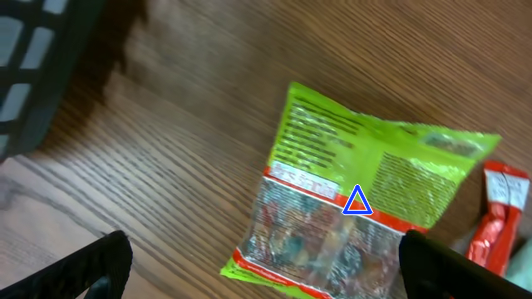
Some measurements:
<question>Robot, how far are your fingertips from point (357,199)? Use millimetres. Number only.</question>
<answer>114</answer>
